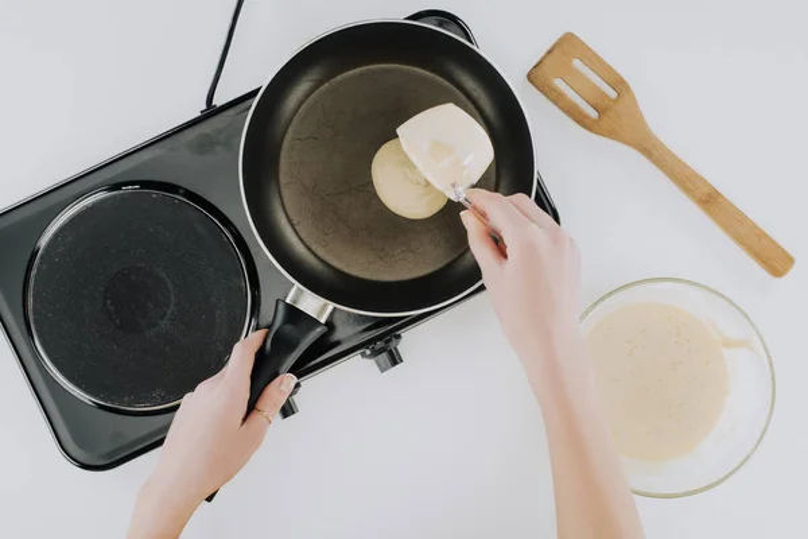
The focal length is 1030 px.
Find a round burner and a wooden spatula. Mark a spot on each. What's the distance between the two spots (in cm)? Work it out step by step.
Round burner: at (139, 297), depth ≈ 84.4 cm
Wooden spatula: at (630, 130), depth ≈ 91.7 cm
Offset across the image ≈ 44.3 cm
Depth offset = 91.7 − 84.4 = 7.3 cm
Straight-line distance = √(offset across the image² + depth offset²) = √(44.3² + 7.3²) = 44.9 cm
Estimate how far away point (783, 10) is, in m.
0.952
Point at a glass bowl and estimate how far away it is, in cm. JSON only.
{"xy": [739, 396], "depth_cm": 92.9}
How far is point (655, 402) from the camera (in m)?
0.918
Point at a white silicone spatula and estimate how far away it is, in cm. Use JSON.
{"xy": [449, 152], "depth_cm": 78.9}
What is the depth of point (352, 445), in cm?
93.7
